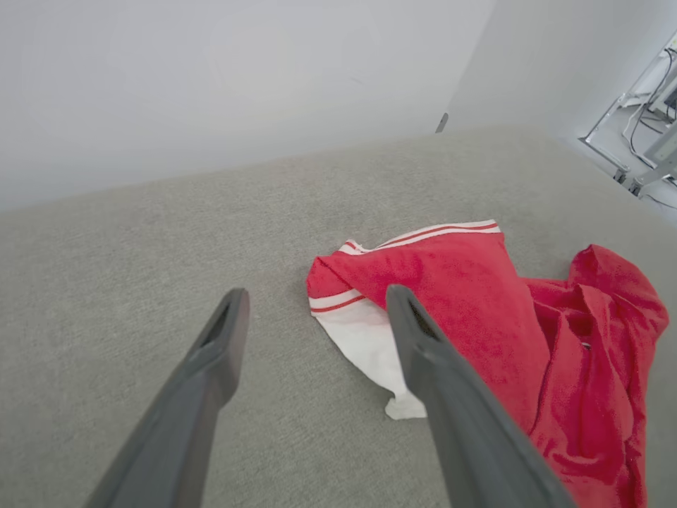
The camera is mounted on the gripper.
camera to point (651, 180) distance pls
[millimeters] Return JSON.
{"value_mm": 921}
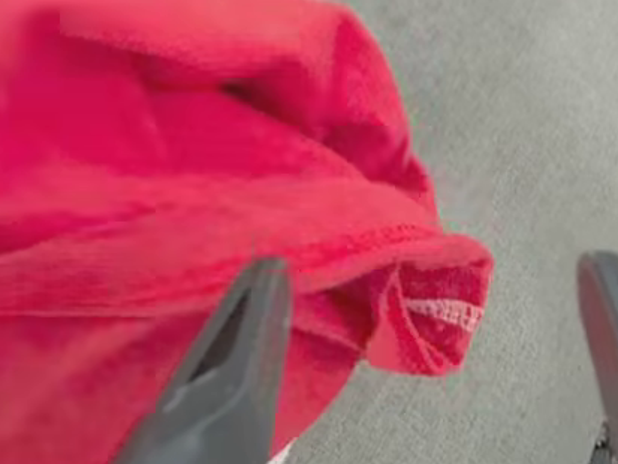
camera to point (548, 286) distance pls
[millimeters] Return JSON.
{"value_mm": 292}
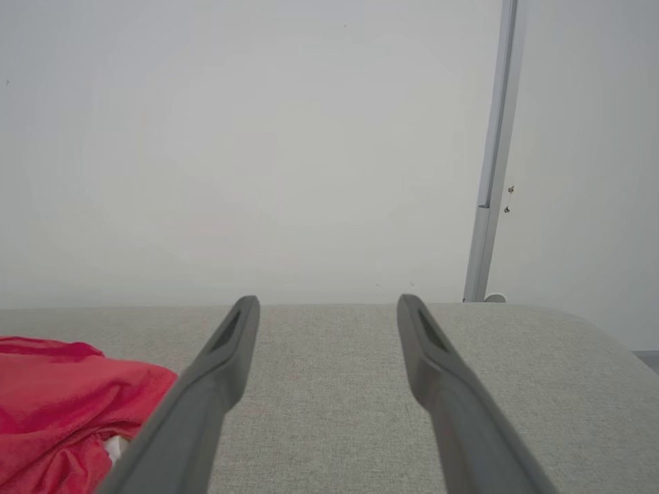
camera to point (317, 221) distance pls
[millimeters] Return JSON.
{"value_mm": 610}
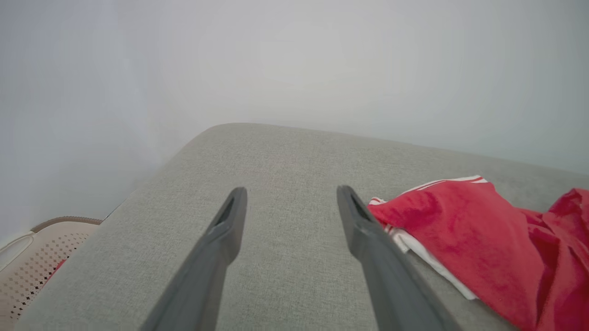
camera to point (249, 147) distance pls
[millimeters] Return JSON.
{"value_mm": 420}
